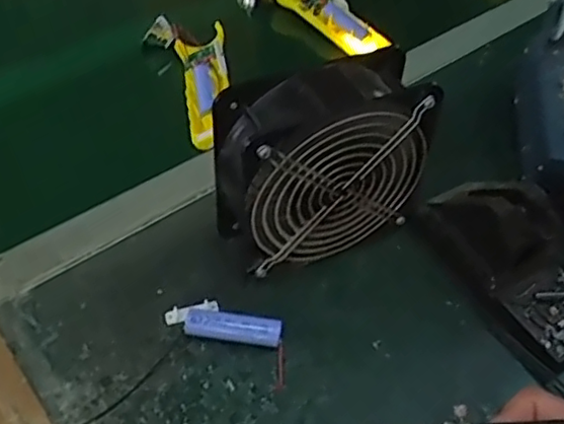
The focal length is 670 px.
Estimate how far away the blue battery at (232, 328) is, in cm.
47.0
